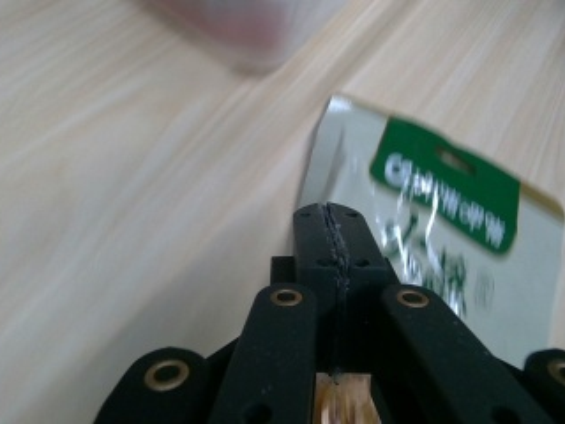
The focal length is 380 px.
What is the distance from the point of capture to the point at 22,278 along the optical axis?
134 mm

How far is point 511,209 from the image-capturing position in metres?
0.180

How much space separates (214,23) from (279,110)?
4.6 centimetres

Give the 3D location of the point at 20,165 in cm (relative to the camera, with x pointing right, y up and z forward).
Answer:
(-10.2, 1.8, 15.1)

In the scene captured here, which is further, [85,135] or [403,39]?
[403,39]

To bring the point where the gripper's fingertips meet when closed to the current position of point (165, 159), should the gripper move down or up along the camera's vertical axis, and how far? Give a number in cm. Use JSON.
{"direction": "up", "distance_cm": 3.0}

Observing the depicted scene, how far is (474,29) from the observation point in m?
0.231

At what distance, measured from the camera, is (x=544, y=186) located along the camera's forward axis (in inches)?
7.60

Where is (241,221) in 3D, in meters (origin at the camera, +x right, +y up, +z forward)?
(-0.017, -0.004, 0.159)

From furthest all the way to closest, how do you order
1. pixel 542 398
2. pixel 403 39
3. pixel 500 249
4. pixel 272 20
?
1. pixel 403 39
2. pixel 500 249
3. pixel 272 20
4. pixel 542 398

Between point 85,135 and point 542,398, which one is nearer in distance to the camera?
point 542,398

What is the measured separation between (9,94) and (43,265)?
79mm

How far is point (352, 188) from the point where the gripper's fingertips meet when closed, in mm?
60

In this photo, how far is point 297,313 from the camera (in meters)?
0.067

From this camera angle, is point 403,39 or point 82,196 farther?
point 403,39

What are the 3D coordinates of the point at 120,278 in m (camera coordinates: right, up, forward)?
(-0.059, -0.024, 0.141)

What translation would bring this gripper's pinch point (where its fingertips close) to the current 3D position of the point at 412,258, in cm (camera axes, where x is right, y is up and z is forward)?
(4.2, -1.2, 4.7)

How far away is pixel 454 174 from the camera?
0.178 m

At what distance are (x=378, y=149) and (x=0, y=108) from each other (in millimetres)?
161

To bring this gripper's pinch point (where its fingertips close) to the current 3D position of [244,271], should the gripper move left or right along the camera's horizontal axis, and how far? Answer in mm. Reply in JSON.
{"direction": "left", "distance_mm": 27}

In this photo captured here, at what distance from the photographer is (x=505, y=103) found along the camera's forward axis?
211mm

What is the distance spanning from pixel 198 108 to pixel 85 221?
0.069 metres

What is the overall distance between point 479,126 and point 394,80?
5.1 centimetres

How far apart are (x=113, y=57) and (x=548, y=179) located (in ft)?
0.734

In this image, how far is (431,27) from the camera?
225mm

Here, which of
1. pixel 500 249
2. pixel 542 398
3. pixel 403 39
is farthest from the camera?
pixel 403 39

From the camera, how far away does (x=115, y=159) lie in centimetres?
15.9
